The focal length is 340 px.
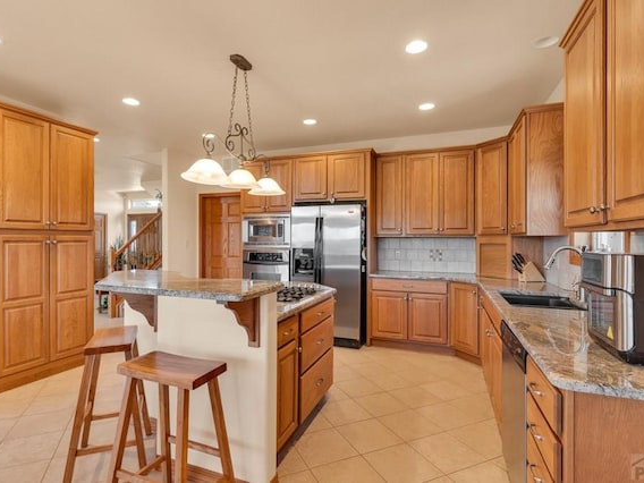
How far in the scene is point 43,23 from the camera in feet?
6.94

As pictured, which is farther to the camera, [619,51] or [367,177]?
[367,177]

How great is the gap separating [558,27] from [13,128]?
13.9ft

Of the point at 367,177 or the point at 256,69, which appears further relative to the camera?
the point at 367,177

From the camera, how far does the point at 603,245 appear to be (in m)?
2.27

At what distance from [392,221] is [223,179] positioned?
270 cm

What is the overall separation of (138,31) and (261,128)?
2.07 m

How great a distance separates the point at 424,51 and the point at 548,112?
118 cm

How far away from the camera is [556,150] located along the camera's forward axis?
9.25 ft

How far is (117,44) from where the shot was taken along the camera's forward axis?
2.36 metres

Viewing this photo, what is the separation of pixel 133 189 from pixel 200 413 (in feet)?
28.2

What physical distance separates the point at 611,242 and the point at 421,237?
2432 mm

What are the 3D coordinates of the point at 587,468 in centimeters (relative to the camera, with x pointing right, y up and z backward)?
(80, -68, -105)

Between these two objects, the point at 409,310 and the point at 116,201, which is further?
the point at 116,201

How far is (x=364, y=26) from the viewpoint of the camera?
2.22 m

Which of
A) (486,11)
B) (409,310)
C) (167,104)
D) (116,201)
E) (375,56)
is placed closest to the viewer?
(486,11)

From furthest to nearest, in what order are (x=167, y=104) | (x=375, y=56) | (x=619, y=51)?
(x=167, y=104), (x=375, y=56), (x=619, y=51)

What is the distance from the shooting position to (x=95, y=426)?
7.69 ft

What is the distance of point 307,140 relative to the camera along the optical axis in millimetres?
4758

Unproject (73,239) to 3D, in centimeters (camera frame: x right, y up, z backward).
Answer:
(-248, 2, -333)

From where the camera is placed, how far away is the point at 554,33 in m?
2.30

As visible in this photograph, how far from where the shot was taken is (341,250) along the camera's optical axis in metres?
4.22

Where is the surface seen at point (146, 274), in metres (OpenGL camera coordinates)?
(-1.19, -0.23, -2.28)
